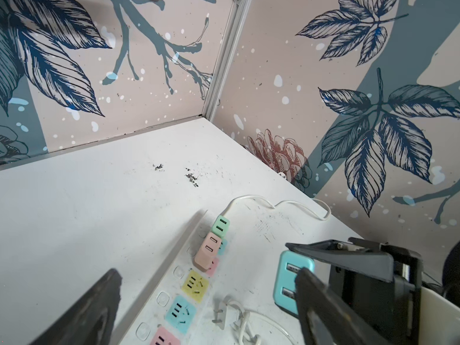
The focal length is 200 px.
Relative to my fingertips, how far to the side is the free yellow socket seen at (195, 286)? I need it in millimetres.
left by 16

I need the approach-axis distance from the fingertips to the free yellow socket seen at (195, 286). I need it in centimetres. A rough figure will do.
14

